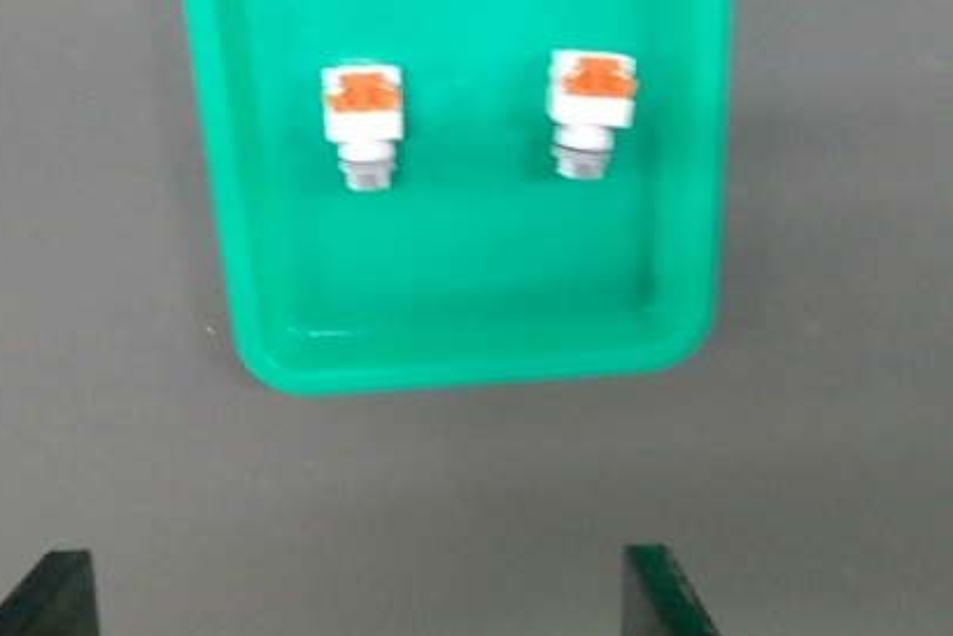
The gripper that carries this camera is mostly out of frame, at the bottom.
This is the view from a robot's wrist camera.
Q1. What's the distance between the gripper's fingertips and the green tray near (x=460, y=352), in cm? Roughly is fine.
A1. 35 cm.

